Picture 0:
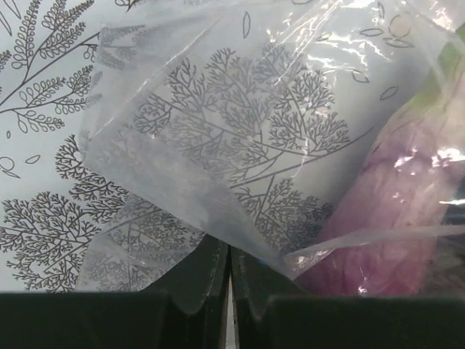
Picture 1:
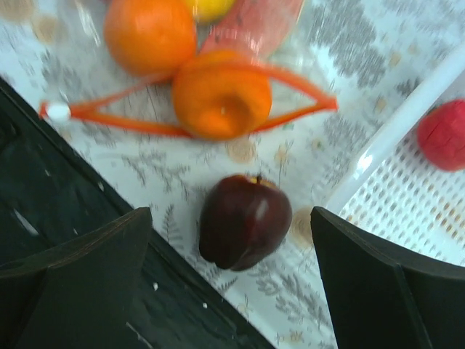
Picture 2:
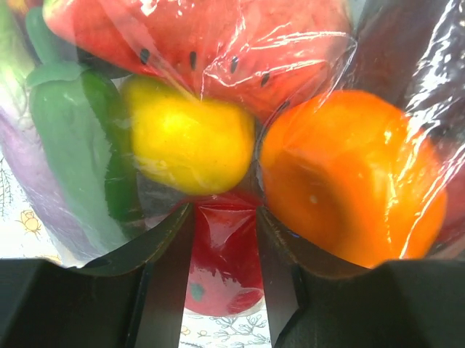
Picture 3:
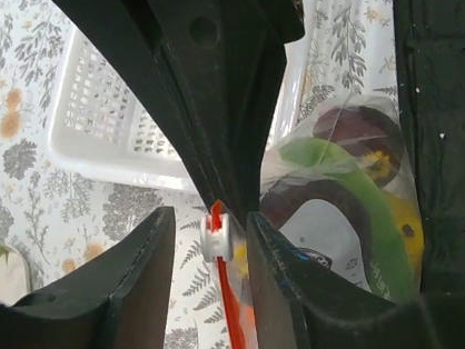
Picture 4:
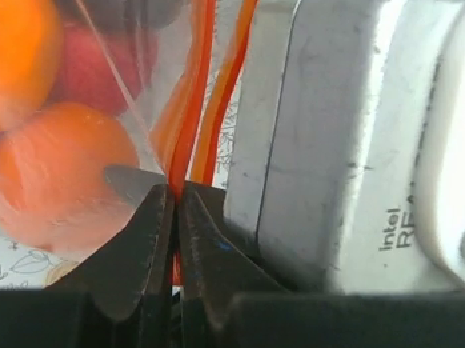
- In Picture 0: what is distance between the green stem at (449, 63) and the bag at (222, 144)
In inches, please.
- Approximately 3.2 inches.
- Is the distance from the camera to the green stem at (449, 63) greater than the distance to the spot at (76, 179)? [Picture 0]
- No.
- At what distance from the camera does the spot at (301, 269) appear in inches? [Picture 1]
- Approximately 11.5 inches.
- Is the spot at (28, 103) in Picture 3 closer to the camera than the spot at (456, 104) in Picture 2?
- No.
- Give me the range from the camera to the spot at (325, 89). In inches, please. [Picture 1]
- Approximately 12.2 inches.
